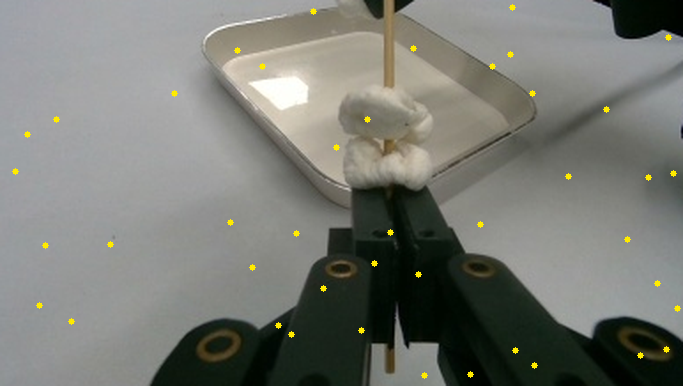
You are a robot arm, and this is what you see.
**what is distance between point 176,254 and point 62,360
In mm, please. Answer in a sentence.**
distance from point 176,254 to point 62,360 is roughly 43 millimeters

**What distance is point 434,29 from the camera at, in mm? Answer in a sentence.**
Judging by eye, point 434,29 is 314 millimeters from the camera.

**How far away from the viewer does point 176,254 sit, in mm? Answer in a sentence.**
The estimated depth of point 176,254 from the camera is 139 millimeters.

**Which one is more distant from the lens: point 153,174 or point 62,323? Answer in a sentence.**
Given point 153,174 and point 62,323, the farther one from the lens is point 153,174.

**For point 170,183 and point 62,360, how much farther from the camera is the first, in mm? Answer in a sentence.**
Taking point 62,360 as the reference, point 170,183 is farther away by 50 millimeters.

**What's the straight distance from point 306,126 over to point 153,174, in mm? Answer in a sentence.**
The Euclidean distance from point 306,126 to point 153,174 measures 76 millimeters.

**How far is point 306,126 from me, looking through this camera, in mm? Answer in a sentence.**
Judging by eye, point 306,126 is 197 millimeters from the camera.

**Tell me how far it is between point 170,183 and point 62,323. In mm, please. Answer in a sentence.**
The distance from point 170,183 to point 62,323 is 63 millimeters.

